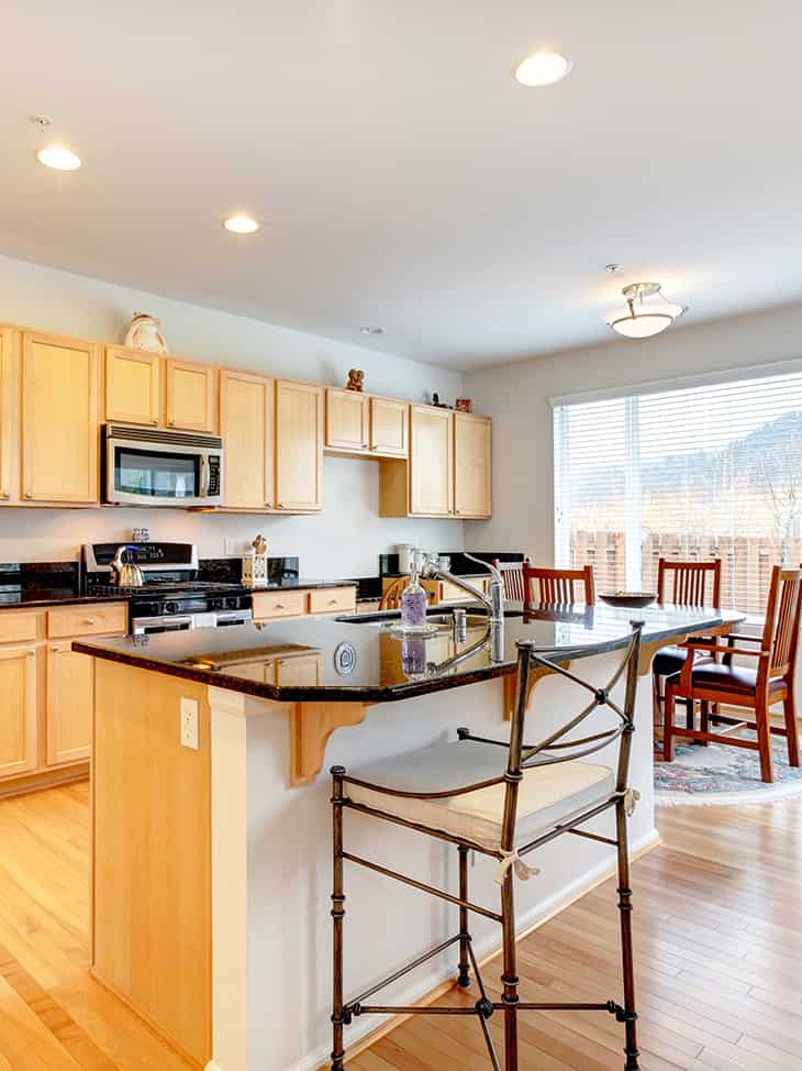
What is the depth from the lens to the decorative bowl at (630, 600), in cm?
380.7
